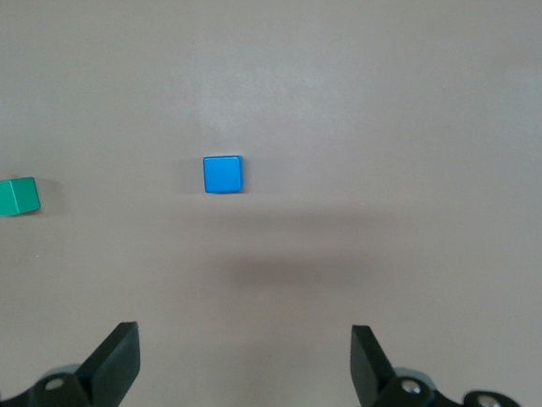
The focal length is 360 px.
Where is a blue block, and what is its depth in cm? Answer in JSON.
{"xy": [223, 171], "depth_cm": 50.3}
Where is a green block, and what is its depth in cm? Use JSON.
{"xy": [6, 197], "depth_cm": 51.0}
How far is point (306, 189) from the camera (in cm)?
55.1
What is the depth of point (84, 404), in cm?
10.5
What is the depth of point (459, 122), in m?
0.534
